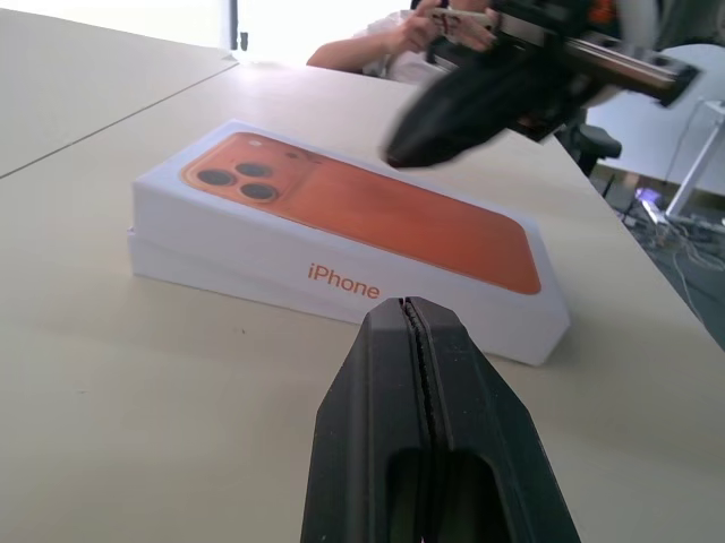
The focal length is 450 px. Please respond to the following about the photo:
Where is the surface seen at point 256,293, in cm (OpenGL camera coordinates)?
(-4.6, -0.9, -19.5)

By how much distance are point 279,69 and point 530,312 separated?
1.921 feet

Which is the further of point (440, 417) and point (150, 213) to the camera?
point (150, 213)

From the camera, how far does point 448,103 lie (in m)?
0.166

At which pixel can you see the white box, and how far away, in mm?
(204, 261), 188 mm

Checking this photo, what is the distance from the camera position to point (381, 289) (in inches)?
7.04

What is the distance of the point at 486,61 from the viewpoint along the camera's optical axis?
0.173 m

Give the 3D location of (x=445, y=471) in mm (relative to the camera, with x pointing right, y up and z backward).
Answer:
(11, -26, -58)

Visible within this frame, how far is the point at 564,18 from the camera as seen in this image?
0.520 ft

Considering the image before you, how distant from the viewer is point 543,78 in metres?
0.167

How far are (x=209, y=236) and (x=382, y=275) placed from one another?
72 mm

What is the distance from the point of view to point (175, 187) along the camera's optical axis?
180mm

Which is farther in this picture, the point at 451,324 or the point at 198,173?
the point at 198,173

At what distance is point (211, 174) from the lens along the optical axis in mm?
195

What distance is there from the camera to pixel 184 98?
0.433 meters

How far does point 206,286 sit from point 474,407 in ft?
0.536

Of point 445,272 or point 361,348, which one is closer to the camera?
point 361,348

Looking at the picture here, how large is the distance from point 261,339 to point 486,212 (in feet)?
0.437
